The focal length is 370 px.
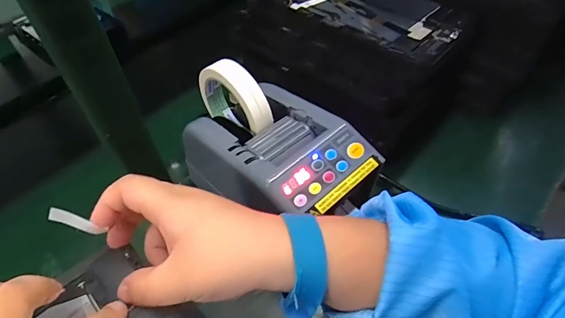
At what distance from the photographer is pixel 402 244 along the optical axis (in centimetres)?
21.0

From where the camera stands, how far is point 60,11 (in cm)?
27.3

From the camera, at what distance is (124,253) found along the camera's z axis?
0.243 meters

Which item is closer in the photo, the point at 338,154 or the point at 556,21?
the point at 338,154

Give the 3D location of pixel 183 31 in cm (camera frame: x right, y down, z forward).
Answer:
(-34.1, -43.9, 124.5)

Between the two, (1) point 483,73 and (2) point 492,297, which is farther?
(1) point 483,73

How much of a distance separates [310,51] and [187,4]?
0.923 m

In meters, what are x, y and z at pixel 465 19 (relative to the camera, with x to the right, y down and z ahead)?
(0.210, -0.160, 0.425)

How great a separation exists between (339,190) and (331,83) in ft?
0.597

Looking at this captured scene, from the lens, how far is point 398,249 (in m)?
0.209

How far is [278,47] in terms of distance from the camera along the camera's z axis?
0.468 meters

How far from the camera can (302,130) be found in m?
0.355

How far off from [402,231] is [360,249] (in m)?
0.026

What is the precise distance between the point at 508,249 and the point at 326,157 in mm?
145

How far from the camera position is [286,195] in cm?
29.7

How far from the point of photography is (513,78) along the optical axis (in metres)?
0.497

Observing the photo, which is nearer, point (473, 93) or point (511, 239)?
point (511, 239)

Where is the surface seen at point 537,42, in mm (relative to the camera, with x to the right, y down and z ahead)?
(325, -148, 476)

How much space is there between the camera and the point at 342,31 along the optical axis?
0.404m

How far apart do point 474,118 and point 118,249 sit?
0.482 m

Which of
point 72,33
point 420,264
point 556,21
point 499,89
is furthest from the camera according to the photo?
point 499,89

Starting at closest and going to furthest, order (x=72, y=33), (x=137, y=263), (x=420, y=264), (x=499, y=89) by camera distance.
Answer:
(x=420, y=264)
(x=137, y=263)
(x=72, y=33)
(x=499, y=89)

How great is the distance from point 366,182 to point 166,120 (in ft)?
1.947
